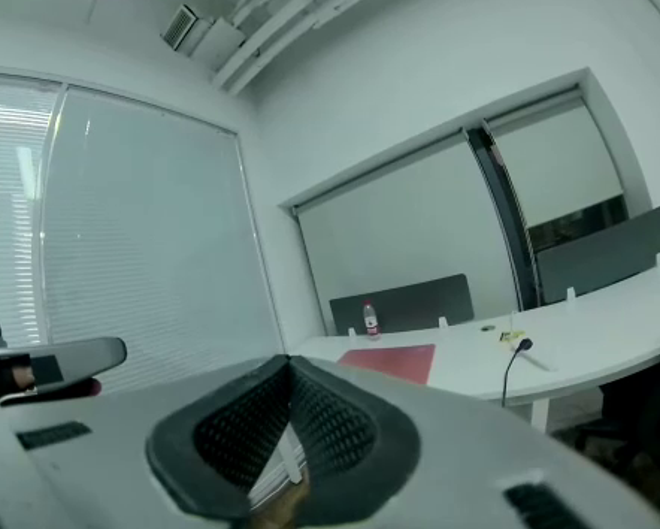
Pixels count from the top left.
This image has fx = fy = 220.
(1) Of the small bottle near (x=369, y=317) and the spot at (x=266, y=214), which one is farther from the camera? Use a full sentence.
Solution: Between the spot at (x=266, y=214) and the small bottle near (x=369, y=317), the object deeper in the scene is the spot at (x=266, y=214).
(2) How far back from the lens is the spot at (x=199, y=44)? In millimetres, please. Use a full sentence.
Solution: The depth of the spot at (x=199, y=44) is 1117 mm.
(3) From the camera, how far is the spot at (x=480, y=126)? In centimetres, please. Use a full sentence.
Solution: The estimated depth of the spot at (x=480, y=126) from the camera is 116.0 cm.
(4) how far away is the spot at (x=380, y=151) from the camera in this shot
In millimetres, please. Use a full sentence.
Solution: The camera sees the spot at (x=380, y=151) at a depth of 1295 mm.
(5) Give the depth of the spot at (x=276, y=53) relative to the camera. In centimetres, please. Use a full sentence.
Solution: In this image, the depth of the spot at (x=276, y=53) is roughly 127.8 cm.
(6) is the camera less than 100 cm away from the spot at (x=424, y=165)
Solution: nope
